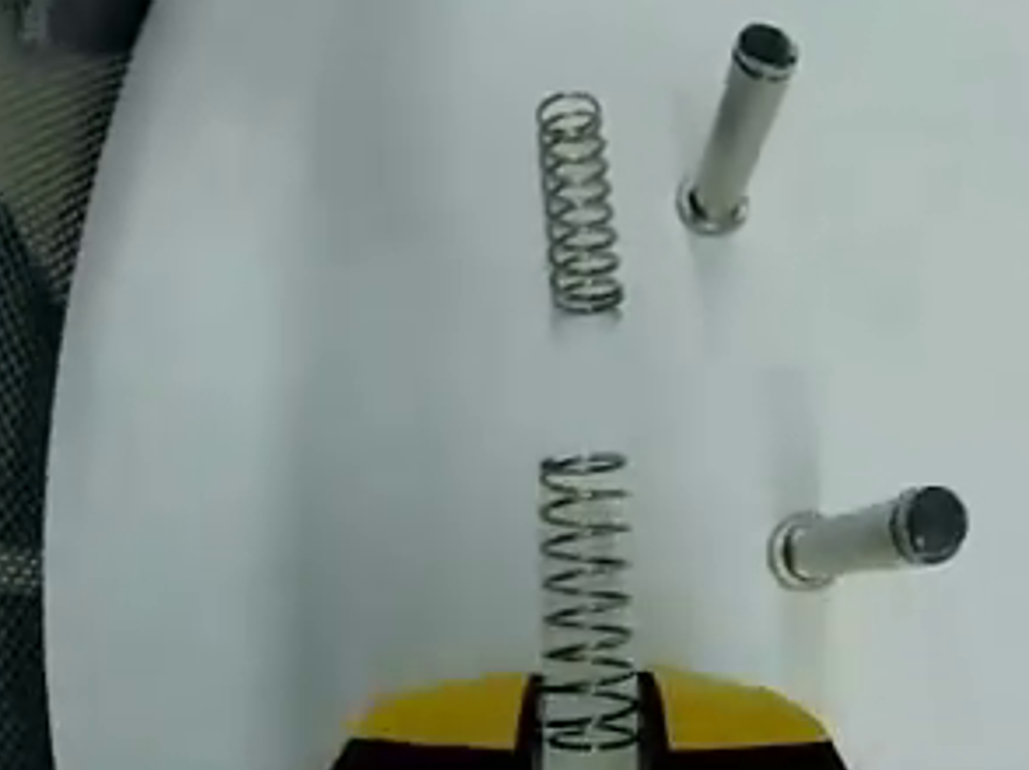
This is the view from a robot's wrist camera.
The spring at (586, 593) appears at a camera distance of 5.7 inches.
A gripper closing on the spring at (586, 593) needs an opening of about 0.7 inches.
